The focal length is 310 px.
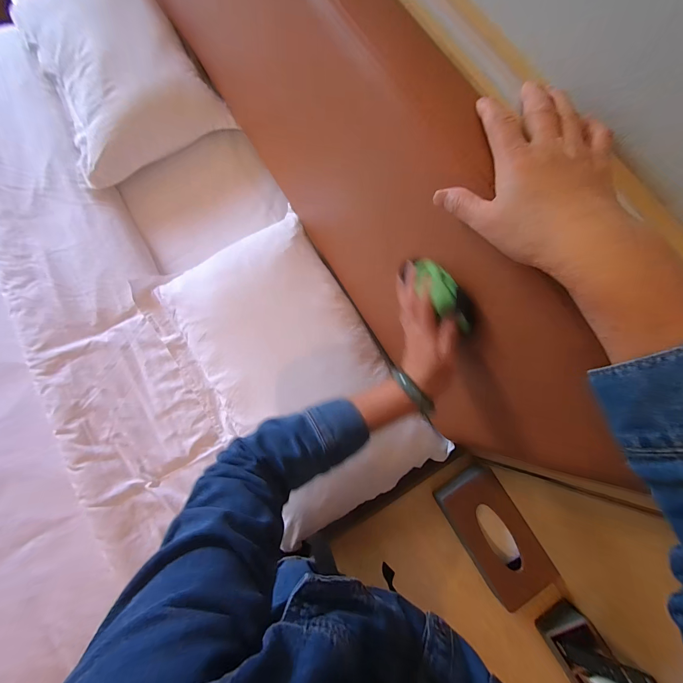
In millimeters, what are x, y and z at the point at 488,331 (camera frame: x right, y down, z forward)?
(155, -10, 325)

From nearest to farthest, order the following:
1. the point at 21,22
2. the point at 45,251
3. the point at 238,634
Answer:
the point at 238,634
the point at 45,251
the point at 21,22

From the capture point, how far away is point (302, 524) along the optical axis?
0.651m

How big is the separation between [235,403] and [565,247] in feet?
2.157

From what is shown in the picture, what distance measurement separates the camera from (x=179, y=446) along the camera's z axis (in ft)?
2.313

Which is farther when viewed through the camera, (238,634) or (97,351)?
(97,351)

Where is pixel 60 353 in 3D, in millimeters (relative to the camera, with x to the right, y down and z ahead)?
(-672, 28, 737)

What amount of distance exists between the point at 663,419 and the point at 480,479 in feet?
1.845

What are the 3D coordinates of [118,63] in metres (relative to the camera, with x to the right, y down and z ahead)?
(-0.603, -0.752, 0.833)

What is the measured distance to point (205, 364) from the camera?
0.729m

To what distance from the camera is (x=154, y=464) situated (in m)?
0.692

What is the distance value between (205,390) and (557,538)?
2.570ft

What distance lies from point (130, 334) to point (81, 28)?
0.935 meters

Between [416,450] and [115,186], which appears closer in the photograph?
[416,450]

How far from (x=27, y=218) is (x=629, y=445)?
128.2 centimetres

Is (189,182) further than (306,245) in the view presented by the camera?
Yes

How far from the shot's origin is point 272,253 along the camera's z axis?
2.408ft

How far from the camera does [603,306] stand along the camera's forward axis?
0.186 metres

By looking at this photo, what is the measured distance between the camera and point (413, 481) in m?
0.716

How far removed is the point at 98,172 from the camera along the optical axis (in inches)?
34.55

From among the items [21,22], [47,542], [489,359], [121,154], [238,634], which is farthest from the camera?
[21,22]

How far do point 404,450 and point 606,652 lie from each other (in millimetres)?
516

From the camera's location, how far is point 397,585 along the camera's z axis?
673 mm
